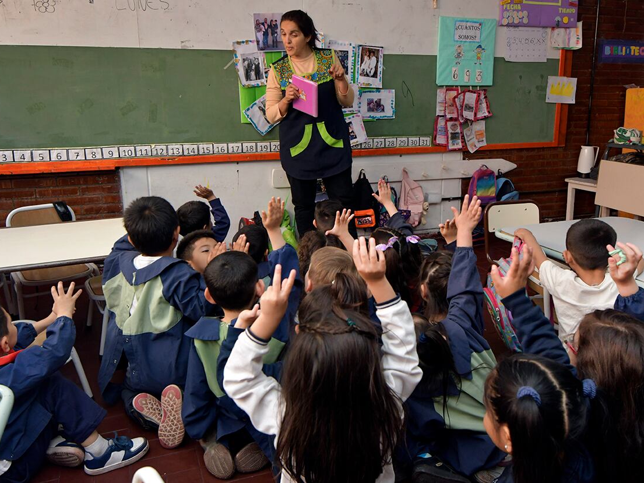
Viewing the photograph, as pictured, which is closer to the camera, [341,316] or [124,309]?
[341,316]

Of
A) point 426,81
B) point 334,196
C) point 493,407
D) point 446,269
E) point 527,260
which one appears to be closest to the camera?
point 493,407

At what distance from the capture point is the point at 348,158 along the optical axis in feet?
13.0

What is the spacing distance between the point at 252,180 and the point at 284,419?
3.47m

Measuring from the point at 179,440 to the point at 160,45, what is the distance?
2992mm

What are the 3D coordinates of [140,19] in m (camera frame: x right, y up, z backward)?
(-1.29, 1.58, -4.05)

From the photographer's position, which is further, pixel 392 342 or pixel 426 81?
pixel 426 81

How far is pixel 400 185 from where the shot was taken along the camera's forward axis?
5.08m

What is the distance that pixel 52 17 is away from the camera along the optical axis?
385cm

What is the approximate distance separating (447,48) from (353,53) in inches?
35.3

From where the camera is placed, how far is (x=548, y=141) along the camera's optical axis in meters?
5.51

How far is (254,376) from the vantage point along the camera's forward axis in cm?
140

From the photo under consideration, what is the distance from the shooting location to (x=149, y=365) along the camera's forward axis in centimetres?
226

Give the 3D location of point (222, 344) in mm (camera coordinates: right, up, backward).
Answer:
(-302, -315, -1731)

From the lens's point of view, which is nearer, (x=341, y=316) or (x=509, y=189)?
(x=341, y=316)

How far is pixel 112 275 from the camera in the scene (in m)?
2.40

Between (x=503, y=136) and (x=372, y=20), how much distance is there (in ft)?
5.56

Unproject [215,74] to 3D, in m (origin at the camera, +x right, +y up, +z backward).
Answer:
(-0.81, 1.27, -4.31)

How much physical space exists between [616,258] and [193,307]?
4.85 ft

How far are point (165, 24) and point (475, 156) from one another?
9.63ft

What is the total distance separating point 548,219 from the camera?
575 cm

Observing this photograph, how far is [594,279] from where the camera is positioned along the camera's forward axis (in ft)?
6.98

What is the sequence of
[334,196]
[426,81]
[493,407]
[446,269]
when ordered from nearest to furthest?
[493,407]
[446,269]
[334,196]
[426,81]
